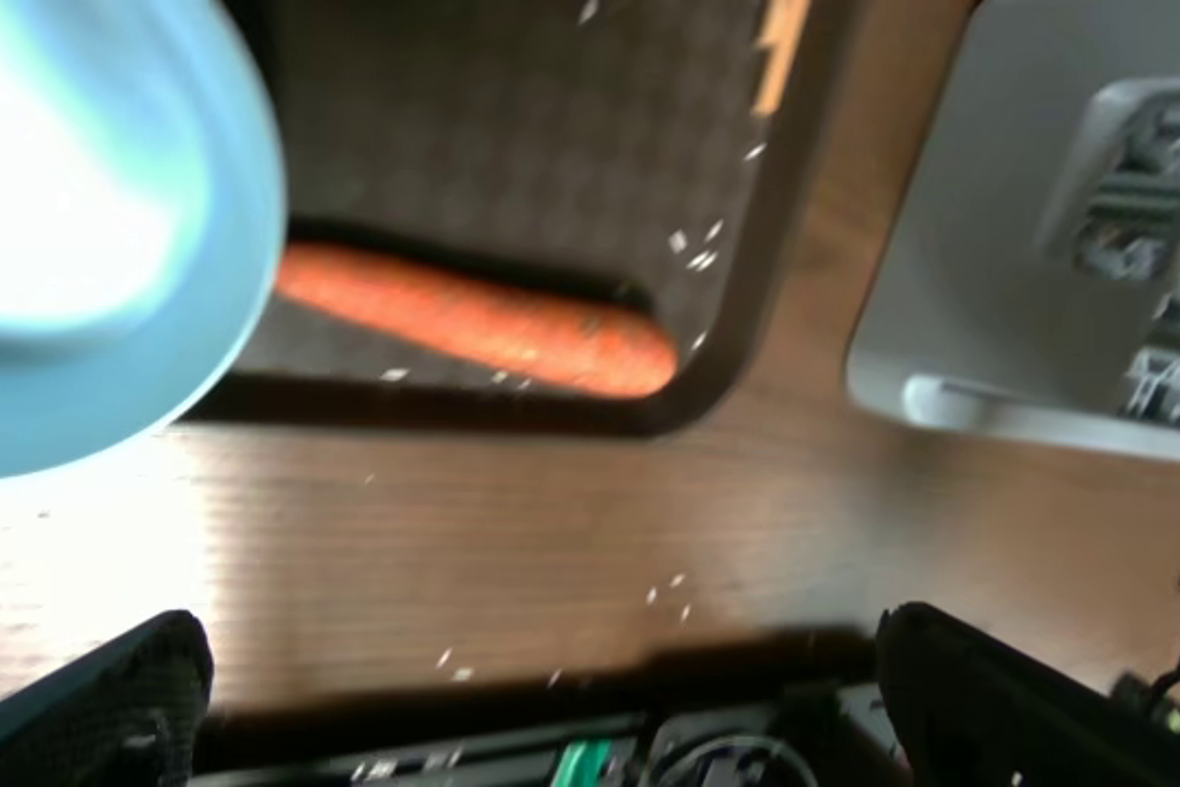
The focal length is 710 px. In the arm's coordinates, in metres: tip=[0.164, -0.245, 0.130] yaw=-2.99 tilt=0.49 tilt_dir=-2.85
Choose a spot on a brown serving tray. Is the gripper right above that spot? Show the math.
Brown serving tray: at (269, 392)
Going straight down, the gripper lands at: (320, 348)
Offset right in the image ≈ -0.016 m
Offset up in the image ≈ -0.011 m
Image right, in the arm's axes = (cos(yaw), sin(yaw)) = (cos(-2.99), sin(-2.99)) = (-0.989, -0.151)
Image up, in the arm's axes = (-sin(yaw), cos(yaw)) = (0.151, -0.989)
Move = offset right × image right + offset up × image up = -0.016 × (-0.989, -0.151) + (-0.011) × (0.151, -0.989) = (0.014, 0.013) m
Target = tip + move = (0.164, -0.245) + (0.014, 0.013) = (0.178, -0.232) m
Distance to move = √(0.014² + 0.013²) = 0.019 m
Lined up (within 0.02 m)? 0.019 < 0.02, so yes
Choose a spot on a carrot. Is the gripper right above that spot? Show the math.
Carrot: at (586, 346)
Going straight down, the gripper lands at: (320, 348)
Offset right in the image ≈ 0.074 m
Offset up in the image ≈ -0.001 m
Image right, in the arm's axes = (cos(yaw), sin(yaw)) = (cos(-2.99), sin(-2.99)) = (-0.989, -0.151)
Image up, in the arm's axes = (-sin(yaw), cos(yaw)) = (0.151, -0.989)
Move = offset right × image right + offset up × image up = 0.074 × (-0.989, -0.151) + (-0.001) × (0.151, -0.989) = (-0.073, -0.010) m
Target = tip + move = (0.164, -0.245) + (-0.073, -0.010) = (0.091, -0.255) m
Distance to move = √((-0.073)² + (-0.010)²) = 0.074 m
Lined up (within 0.02 m)? 0.074 ≥ 0.02, so no
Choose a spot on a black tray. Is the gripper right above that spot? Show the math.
Black tray: at (304, 36)
Going straight down, the gripper lands at: (320, 348)
Offset right in the image ≈ 0.005 m, after correcting for the viewing angle (in raw pixels, the point is left of the landing spot)
Offset up in the image ≈ 0.083 m
Image right, in the arm's axes = (cos(yaw), sin(yaw)) = (cos(-2.99), sin(-2.99)) = (-0.989, -0.151)
Image up, in the arm's axes = (-sin(yaw), cos(yaw)) = (0.151, -0.989)
Move = offset right × image right + offset up × image up = 0.005 × (-0.989, -0.151) + 0.083 × (0.151, -0.989) = (0.008, -0.083) m
Target = tip + move = (0.164, -0.245) + (0.008, -0.083) = (0.172, -0.328) m
Distance to move = √(0.008² + (-0.083)²) = 0.083 m
Lined up (within 0.02 m)? 0.083 ≥ 0.02, so no
